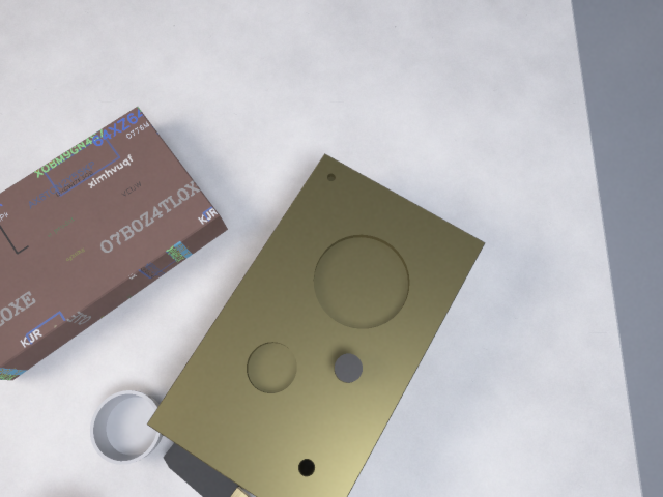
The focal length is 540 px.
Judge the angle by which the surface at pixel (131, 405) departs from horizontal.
approx. 0°
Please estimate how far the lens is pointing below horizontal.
approx. 75°
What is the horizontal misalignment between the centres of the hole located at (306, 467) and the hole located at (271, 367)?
approx. 0.05 meters
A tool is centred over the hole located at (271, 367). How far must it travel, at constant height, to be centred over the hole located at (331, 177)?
approx. 0.10 meters
